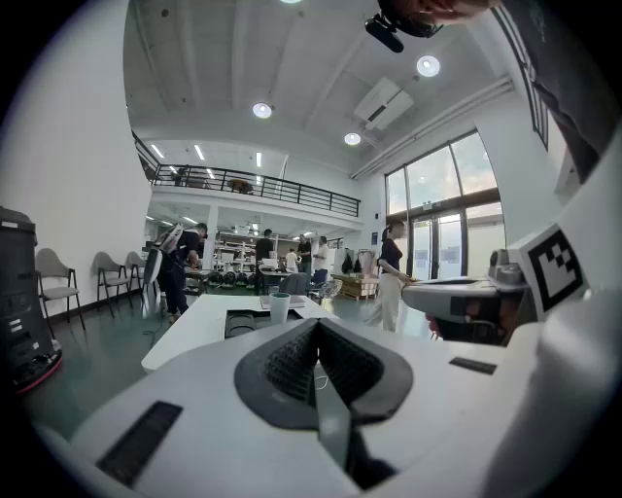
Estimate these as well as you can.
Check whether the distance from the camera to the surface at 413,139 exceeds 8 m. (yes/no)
no
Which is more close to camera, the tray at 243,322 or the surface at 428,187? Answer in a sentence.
The tray at 243,322 is nearer.
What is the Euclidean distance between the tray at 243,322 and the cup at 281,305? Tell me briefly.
Somewhere around 0.15 m.
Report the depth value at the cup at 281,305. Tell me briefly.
Roughly 0.52 m from the viewpoint.
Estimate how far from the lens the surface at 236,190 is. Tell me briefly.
4.44 m or so.
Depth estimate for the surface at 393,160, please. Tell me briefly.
Close to 4.28 m.
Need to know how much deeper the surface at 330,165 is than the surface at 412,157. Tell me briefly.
Around 1.39 m deeper.
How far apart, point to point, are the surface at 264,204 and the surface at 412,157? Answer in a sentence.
I'd say 5.08 m.
